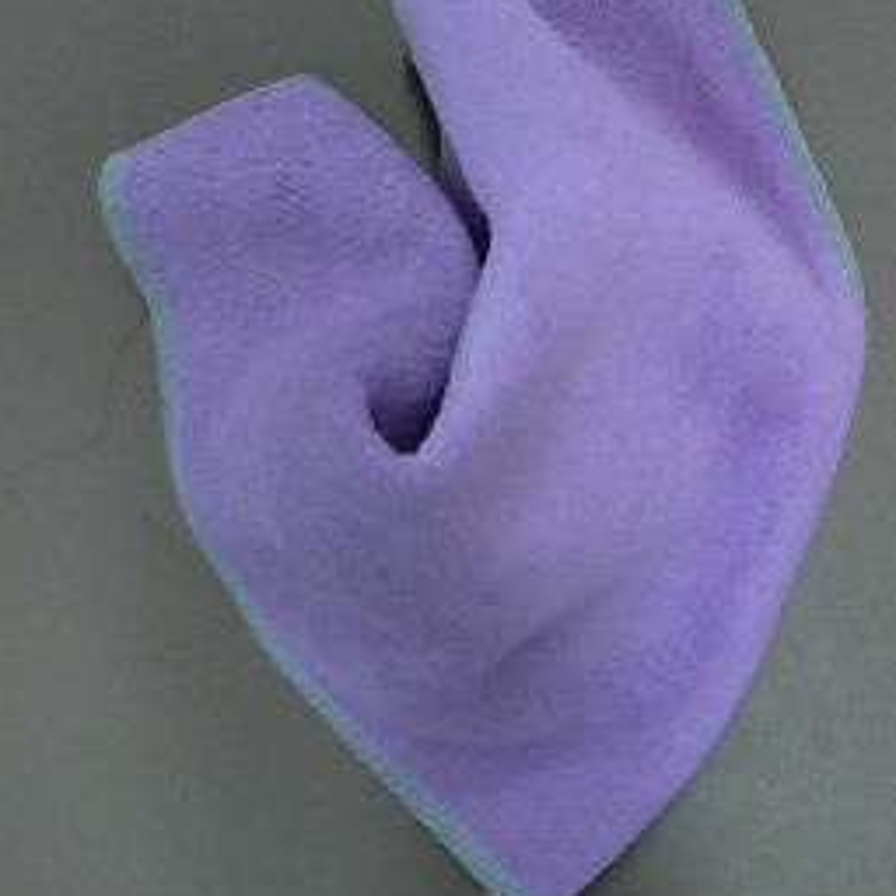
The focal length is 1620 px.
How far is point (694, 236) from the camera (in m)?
0.297
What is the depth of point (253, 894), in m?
0.356
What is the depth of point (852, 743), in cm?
35.0
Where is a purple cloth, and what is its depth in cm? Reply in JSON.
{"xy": [505, 495], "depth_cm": 27.1}
